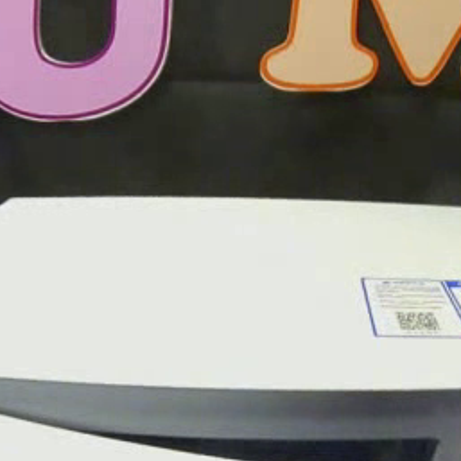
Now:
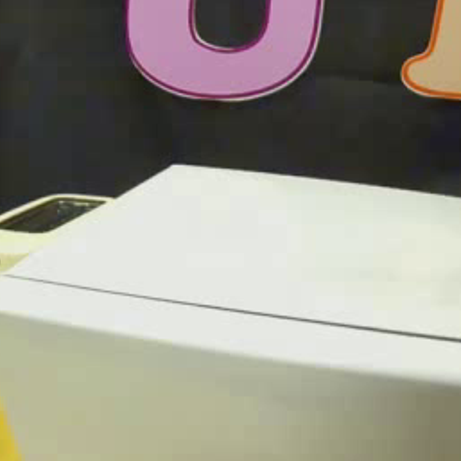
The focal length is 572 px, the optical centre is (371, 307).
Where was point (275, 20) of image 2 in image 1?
[122, 26]
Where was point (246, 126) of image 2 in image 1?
[102, 144]
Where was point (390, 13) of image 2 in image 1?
[246, 5]
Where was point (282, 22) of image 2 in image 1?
[130, 27]
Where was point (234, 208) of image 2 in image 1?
[60, 242]
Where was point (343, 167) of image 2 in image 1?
[209, 177]
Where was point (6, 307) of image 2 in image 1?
out of view
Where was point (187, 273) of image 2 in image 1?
out of view
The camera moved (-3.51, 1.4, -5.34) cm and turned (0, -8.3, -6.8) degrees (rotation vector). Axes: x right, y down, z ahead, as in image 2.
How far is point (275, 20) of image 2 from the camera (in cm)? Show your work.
Same point in image 1: (122, 26)
Lens distortion: too large to triangulate
Depth by eye ≈ 58.1 cm
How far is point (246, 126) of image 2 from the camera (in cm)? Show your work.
Same point in image 1: (102, 144)
Lens distortion: too large to triangulate
Depth by eye ≈ 65.1 cm
